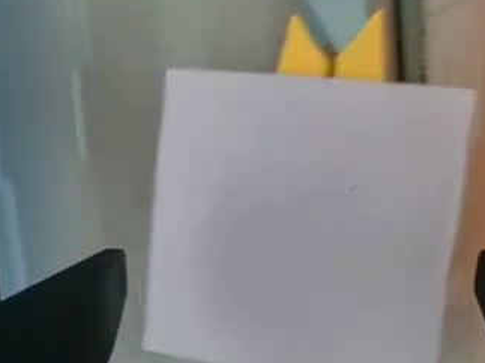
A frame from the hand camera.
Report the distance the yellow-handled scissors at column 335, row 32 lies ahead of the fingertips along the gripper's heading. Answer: 3.7 centimeters
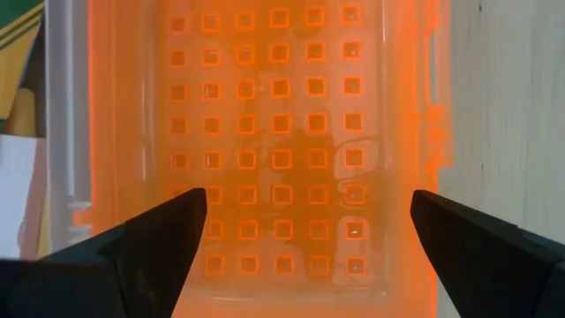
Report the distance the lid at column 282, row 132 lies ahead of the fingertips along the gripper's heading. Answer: 3.8 centimeters
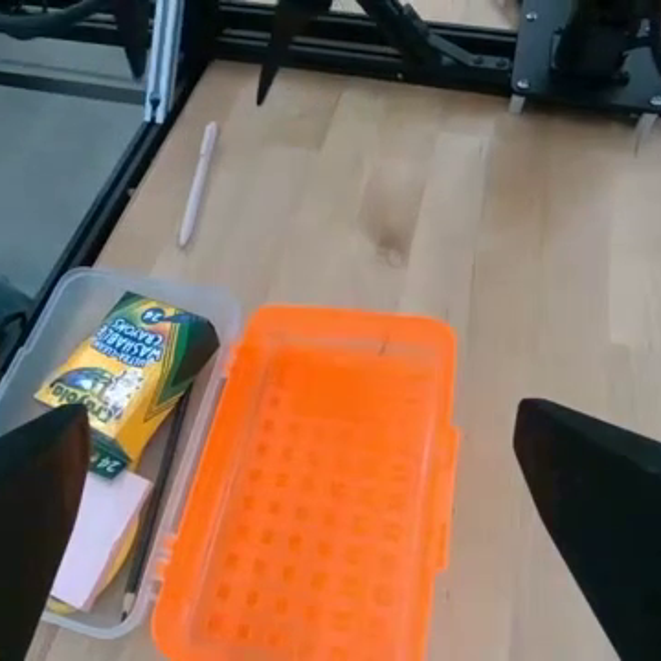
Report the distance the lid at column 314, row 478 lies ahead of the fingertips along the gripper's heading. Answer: 21.2 centimeters
